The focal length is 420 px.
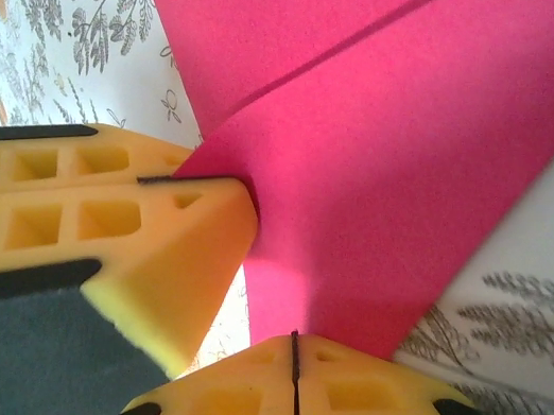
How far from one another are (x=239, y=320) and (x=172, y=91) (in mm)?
68

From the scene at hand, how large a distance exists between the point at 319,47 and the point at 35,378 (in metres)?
0.073

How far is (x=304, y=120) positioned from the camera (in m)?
0.071

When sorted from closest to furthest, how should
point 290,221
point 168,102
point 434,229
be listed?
1. point 434,229
2. point 290,221
3. point 168,102

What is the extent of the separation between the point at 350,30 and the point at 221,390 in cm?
6.1

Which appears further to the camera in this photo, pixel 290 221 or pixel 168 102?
pixel 168 102

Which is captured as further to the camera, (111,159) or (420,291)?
(111,159)

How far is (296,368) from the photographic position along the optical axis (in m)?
0.074

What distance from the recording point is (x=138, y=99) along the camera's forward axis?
133mm

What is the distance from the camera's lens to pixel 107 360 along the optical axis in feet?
0.245

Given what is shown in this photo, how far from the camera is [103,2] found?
0.431 feet

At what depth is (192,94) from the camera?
10.1cm

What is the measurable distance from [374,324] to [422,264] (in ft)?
0.059

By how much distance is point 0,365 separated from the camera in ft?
0.217

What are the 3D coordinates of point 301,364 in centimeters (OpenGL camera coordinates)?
(0.5, -2.8, -7.5)

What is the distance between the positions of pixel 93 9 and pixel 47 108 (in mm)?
129

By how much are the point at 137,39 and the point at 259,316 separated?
0.282ft

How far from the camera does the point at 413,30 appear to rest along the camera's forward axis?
5.3cm

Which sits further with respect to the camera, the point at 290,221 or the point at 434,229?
the point at 290,221

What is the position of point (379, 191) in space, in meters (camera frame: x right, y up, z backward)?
(0.016, 0.003, -0.065)

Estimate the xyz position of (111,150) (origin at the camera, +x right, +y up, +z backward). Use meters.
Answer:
(-0.037, 0.013, -0.092)

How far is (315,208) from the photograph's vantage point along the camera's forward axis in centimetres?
7.6

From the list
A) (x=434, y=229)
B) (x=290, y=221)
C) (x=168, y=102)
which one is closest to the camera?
(x=434, y=229)
